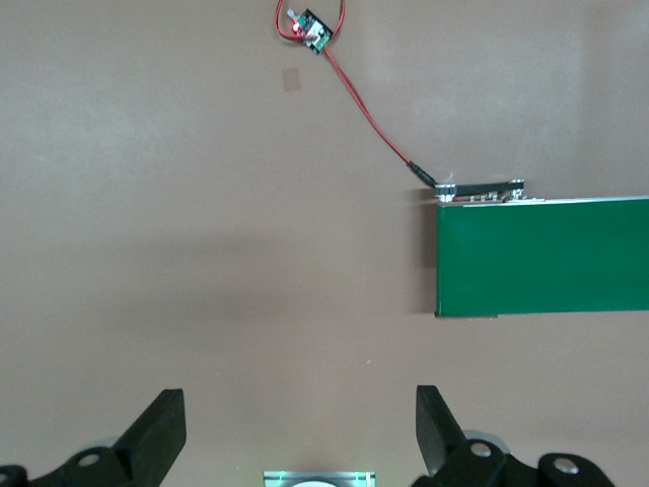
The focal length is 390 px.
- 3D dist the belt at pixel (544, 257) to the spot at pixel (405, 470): 43.0 centimetres
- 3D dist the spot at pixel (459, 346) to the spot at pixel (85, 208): 61.8 centimetres
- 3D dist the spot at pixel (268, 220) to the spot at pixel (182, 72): 23.9 centimetres
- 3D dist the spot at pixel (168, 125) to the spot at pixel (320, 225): 26.4 centimetres
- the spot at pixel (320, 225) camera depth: 58.5 centimetres
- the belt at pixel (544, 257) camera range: 50.5 centimetres
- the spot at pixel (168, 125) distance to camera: 56.5 centimetres
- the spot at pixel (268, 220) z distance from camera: 58.7 centimetres
